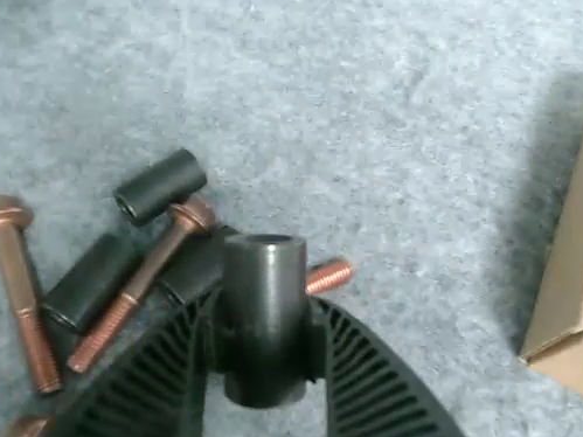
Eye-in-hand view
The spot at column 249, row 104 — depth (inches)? It's 9.6 inches away.
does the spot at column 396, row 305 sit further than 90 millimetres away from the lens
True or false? true
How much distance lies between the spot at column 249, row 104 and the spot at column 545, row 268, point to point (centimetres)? Somewhere around 14.7 centimetres.
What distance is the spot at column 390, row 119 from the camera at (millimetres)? About 251 millimetres.
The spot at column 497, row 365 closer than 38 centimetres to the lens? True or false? true
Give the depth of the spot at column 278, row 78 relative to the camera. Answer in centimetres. The camera is 25.4 centimetres from the spot at column 278, row 78.
